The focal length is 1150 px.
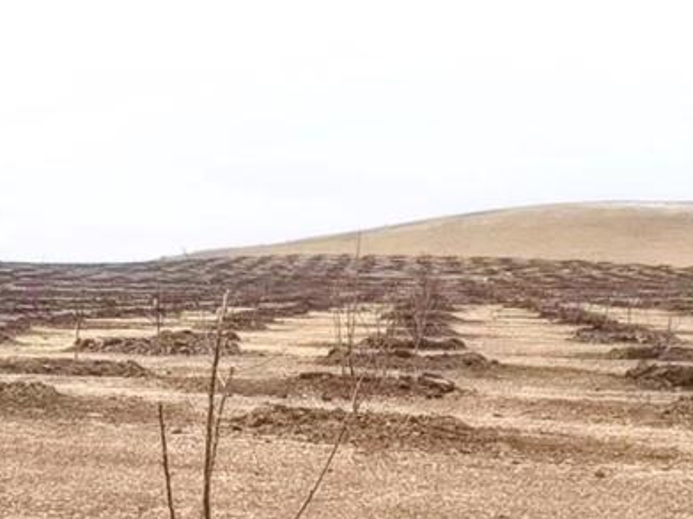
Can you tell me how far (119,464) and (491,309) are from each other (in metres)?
33.1

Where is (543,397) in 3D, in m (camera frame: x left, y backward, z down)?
(-3.09, -18.41, 2.21)

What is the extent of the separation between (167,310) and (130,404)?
23.8m

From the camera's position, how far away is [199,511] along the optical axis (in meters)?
9.83

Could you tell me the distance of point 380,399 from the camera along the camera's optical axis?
17.5m

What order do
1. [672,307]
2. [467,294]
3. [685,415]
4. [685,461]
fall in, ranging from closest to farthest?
1. [685,461]
2. [685,415]
3. [672,307]
4. [467,294]

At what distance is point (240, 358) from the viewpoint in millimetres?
24094

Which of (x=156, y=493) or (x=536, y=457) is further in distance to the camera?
(x=536, y=457)

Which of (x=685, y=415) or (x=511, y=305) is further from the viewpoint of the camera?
(x=511, y=305)

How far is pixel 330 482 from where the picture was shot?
11.2 meters

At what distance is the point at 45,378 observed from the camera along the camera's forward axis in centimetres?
1969

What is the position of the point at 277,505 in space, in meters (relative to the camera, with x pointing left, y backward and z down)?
(0.62, -10.19, 2.21)

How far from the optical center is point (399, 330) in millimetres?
30182

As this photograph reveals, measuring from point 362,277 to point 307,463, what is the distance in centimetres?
5243

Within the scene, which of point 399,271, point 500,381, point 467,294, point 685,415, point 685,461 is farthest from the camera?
point 399,271

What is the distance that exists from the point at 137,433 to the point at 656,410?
24.9ft

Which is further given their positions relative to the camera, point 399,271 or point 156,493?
point 399,271

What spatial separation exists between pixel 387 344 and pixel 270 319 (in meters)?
13.1

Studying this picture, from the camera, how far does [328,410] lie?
1545cm

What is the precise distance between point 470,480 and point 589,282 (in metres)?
52.0

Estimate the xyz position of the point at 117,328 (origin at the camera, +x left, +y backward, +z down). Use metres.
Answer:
(6.59, -32.74, 2.00)

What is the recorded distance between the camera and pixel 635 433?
14.7 metres

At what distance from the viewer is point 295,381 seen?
18.9 meters
